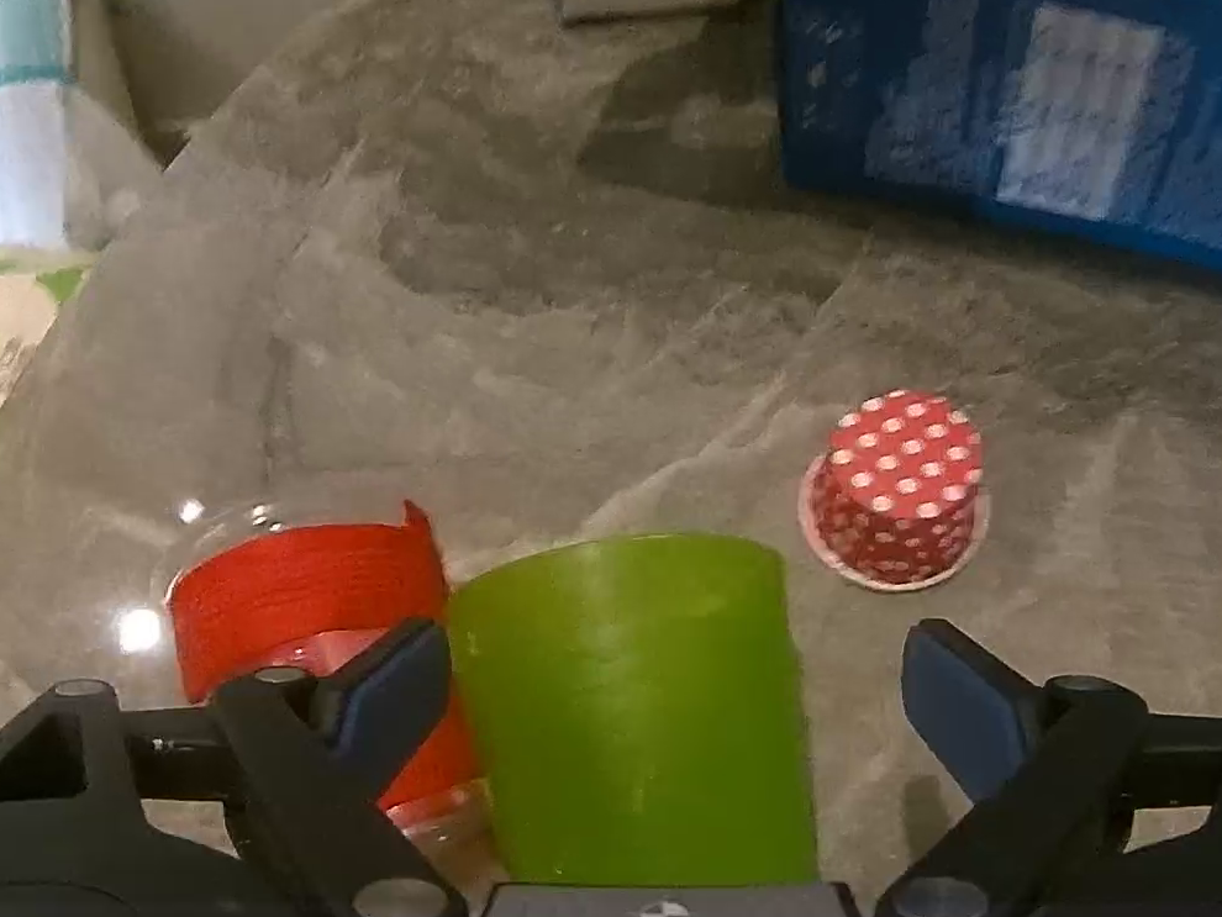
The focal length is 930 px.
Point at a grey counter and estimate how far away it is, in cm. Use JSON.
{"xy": [1118, 454], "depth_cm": 24.4}
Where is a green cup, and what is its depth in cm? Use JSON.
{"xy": [637, 701], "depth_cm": 15.3}
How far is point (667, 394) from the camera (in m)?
0.27
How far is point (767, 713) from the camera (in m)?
0.16
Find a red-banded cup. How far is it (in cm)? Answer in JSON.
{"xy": [293, 615], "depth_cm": 16.8}
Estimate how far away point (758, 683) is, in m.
0.16
